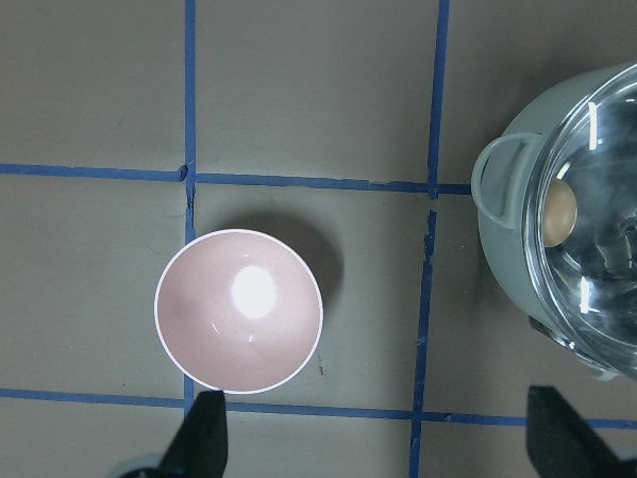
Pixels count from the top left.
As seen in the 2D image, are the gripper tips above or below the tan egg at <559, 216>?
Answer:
Below.
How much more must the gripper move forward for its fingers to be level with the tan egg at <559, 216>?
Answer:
25.3cm.
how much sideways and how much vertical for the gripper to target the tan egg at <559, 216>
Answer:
Right 17.1cm, up 3.6cm.
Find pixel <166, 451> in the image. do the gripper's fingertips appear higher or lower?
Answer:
Higher.
